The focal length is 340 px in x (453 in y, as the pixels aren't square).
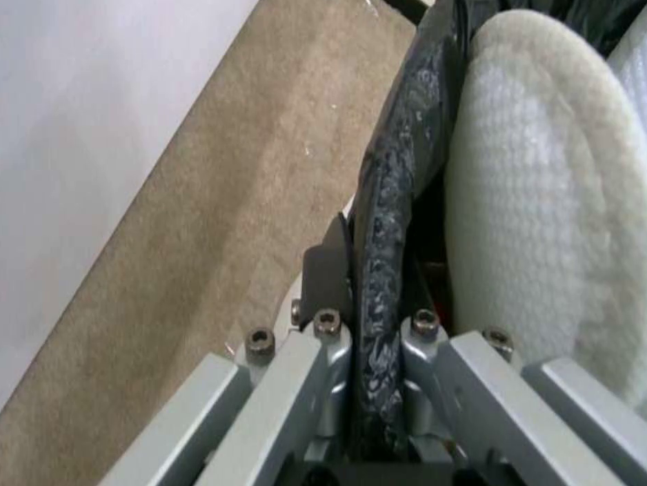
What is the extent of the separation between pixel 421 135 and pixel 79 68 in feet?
1.034

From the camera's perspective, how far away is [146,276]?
0.471 meters

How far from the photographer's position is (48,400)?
38.9 centimetres

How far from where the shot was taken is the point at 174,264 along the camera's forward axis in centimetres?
48.9

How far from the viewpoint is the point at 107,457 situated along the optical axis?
1.278 feet

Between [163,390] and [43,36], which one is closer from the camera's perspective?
[43,36]

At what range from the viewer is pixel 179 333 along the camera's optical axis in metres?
0.461

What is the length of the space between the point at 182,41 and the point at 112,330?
12.03 inches

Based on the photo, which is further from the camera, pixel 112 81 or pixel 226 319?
pixel 226 319

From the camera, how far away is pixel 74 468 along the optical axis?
0.377 m

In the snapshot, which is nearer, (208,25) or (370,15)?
(208,25)

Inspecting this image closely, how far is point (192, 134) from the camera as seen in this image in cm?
57.4

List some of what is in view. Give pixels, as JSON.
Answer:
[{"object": "slipper", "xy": [544, 201]}]

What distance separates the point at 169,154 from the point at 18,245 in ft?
0.882

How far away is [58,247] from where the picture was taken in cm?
36.0

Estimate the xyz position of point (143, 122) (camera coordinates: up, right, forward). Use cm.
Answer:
(11.9, -23.7, 44.2)

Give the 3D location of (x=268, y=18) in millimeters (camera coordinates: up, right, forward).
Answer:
(372, -122, 744)

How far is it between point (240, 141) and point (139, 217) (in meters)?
0.195
